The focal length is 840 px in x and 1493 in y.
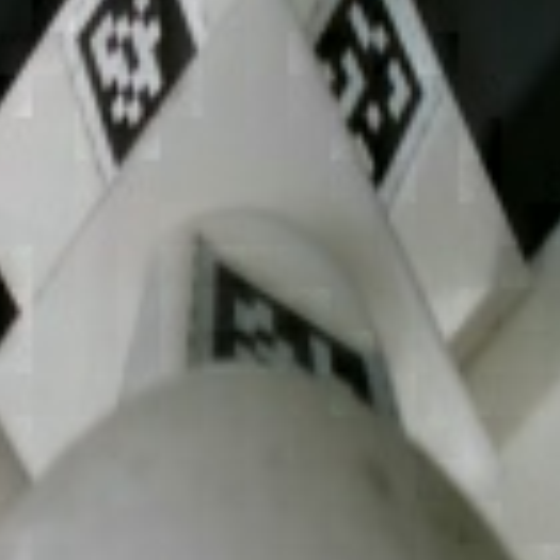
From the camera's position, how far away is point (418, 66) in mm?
171

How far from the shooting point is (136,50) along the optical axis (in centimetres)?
16.0

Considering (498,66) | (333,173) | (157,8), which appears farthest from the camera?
(498,66)

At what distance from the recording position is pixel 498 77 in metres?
0.183

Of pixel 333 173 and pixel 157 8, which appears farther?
pixel 157 8

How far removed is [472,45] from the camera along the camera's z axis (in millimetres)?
181

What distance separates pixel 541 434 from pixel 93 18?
3.78 inches

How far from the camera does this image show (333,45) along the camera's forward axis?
0.161 metres

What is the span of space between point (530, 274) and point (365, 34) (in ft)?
0.160

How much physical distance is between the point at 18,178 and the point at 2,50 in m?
0.018

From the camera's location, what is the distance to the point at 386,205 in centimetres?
16.5

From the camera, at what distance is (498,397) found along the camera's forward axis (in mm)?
172

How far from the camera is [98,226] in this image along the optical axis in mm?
119

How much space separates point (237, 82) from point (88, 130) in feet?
0.189

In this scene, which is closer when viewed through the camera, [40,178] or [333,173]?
[333,173]

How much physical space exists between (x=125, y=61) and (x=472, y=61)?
72 mm

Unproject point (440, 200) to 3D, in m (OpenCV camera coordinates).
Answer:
(0.031, -0.009, 0.172)

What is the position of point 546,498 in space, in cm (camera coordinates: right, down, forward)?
(5.0, 2.3, 16.6)

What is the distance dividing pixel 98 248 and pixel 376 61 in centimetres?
6.7

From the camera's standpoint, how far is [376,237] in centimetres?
12.2

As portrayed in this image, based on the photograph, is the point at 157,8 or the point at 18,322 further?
the point at 157,8

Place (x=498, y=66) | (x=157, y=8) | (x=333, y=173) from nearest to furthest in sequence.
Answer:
(x=333, y=173) → (x=157, y=8) → (x=498, y=66)

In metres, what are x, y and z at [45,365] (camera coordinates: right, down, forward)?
(-0.035, 0.007, 0.122)
